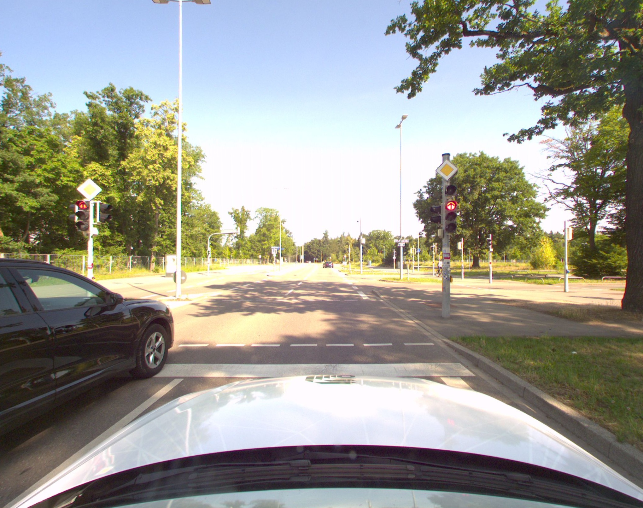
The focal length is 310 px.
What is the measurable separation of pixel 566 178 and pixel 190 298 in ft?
97.7

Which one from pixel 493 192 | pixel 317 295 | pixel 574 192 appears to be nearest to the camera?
pixel 317 295

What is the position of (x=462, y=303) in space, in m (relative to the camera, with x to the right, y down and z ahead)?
(4.75, 1.65, 10.18)

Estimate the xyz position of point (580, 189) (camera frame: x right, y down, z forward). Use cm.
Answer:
(1970, -485, 2303)

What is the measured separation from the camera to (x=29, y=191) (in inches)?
947

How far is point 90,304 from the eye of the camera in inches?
125

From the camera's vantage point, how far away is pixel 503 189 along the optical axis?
48881mm

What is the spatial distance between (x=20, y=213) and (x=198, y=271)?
21.9m

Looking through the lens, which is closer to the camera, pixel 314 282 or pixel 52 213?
pixel 314 282

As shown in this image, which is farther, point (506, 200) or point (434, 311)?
point (506, 200)

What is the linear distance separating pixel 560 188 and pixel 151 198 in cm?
3907

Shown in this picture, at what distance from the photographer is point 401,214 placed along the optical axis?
23.5 meters

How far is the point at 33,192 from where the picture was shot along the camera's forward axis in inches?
944

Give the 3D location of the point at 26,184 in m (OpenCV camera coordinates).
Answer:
(-22.88, -5.26, 24.14)

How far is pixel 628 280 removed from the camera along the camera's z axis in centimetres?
737

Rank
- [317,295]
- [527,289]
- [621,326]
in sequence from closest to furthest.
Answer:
1. [621,326]
2. [317,295]
3. [527,289]

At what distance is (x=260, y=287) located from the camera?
18.3m

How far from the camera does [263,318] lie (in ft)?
26.7

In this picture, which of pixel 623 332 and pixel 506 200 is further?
pixel 506 200

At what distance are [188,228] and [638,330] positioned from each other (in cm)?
5673

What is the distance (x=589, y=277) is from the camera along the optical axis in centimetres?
2276

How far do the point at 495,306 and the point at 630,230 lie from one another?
368 cm

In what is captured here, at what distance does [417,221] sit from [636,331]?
168ft
